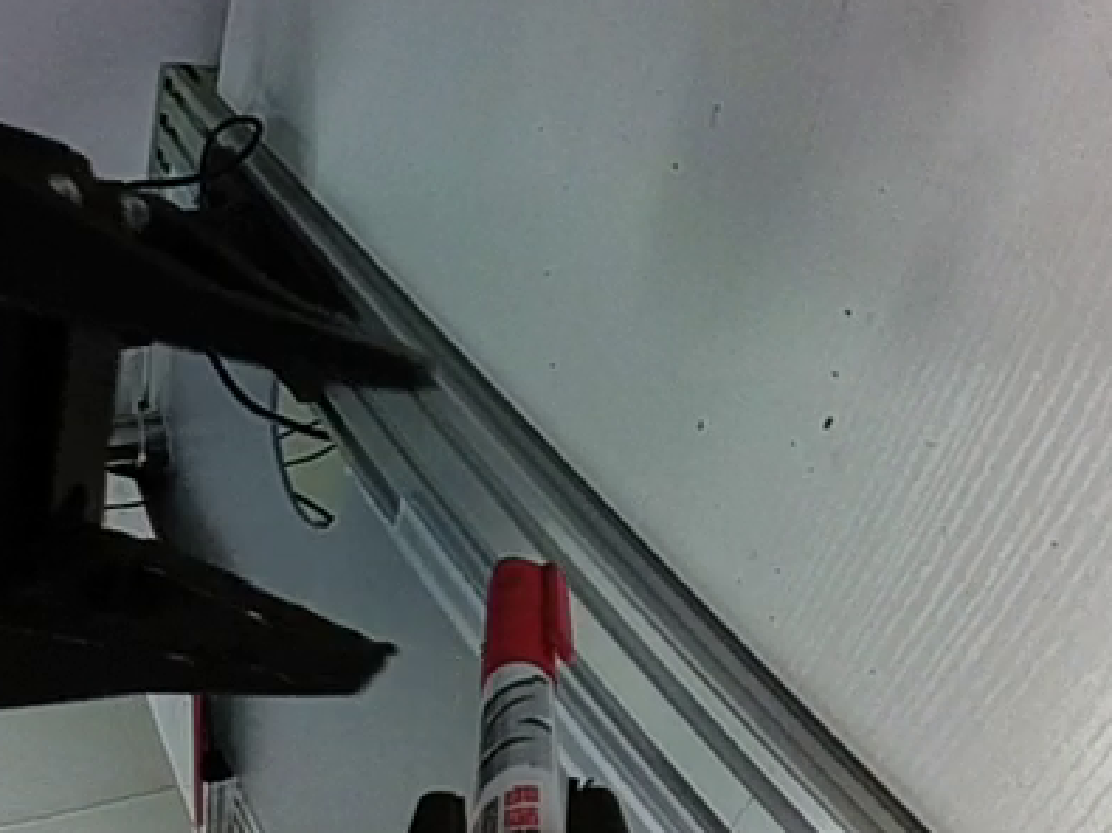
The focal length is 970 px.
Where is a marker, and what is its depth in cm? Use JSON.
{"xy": [522, 792], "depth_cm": 10.0}
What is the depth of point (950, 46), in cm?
21.2
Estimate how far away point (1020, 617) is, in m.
0.210
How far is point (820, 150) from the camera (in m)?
0.248
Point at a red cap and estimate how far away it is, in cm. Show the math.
Position in the image: (527, 595)
Endpoints: (488, 619), (570, 619)
Span in the image = 570 - 488 = 82 px
Actual span ≈ 1.3 cm
Distance = focal length × actual span / span in the image = 970 × 1.3 / 82 = 15.4 cm
